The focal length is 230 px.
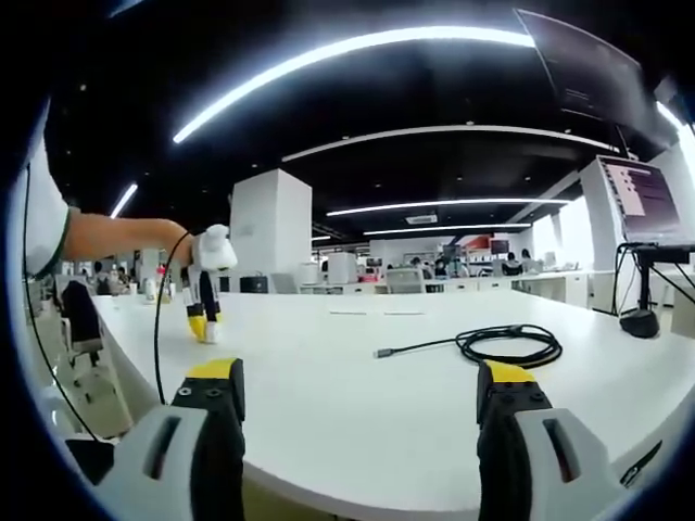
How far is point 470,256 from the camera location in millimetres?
5675

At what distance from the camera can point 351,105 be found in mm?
2255

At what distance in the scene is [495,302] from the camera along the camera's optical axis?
2.240ft

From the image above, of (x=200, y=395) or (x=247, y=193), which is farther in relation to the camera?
(x=247, y=193)

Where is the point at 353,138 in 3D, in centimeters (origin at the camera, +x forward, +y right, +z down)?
(275.4, -9.2, -170.4)

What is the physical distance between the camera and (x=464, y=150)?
3010 millimetres

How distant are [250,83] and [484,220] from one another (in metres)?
6.056

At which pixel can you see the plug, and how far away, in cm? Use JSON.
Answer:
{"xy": [380, 353], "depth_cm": 31.0}

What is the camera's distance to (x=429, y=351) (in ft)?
1.038

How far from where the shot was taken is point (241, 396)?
87 millimetres

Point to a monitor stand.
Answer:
(641,315)

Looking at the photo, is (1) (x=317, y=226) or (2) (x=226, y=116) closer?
(2) (x=226, y=116)

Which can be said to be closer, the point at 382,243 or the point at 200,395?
the point at 200,395

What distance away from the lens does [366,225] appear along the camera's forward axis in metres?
5.742

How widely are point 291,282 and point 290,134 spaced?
2.031 m

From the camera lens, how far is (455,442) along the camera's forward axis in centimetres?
11.4

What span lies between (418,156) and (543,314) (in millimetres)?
3499

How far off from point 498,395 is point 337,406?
156 mm

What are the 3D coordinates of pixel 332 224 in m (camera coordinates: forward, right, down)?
(5.804, -0.704, -1.049)
